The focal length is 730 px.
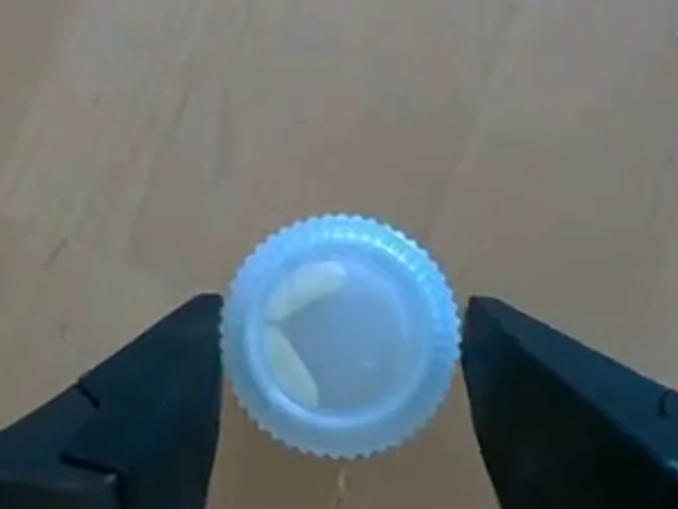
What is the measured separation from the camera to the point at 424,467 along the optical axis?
15.2cm

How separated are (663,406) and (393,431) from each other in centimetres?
4.2

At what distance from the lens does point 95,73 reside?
0.526 ft

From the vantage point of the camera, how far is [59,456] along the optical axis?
2.46 inches

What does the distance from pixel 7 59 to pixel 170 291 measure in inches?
2.62

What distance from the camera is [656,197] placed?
16.1 centimetres

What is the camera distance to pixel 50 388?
15.1 centimetres

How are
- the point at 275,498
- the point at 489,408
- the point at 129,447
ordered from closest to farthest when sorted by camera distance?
the point at 129,447
the point at 489,408
the point at 275,498

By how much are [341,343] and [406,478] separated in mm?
59

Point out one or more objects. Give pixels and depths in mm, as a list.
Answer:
- ribbed white cap (343, 336): 105 mm

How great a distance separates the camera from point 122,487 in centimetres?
6.4

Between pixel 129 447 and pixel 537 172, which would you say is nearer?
pixel 129 447

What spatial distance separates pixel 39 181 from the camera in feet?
0.51

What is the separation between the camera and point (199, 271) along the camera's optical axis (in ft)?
0.51

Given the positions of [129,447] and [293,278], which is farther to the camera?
[293,278]

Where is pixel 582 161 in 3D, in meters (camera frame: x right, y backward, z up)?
(0.052, -0.162, 0.020)

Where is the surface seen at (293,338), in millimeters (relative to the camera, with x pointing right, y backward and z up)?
(-7, -104, -12)

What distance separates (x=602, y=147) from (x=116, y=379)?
123mm
